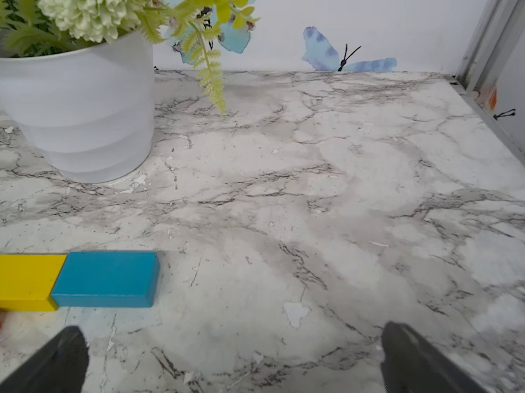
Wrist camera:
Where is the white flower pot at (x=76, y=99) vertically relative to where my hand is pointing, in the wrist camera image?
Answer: up by 1.4 in
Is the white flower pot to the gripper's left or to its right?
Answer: left
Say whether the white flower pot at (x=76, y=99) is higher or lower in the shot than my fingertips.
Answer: higher
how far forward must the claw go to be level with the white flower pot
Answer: approx. 5.5 in
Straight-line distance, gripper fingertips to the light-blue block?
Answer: approx. 4.9 in
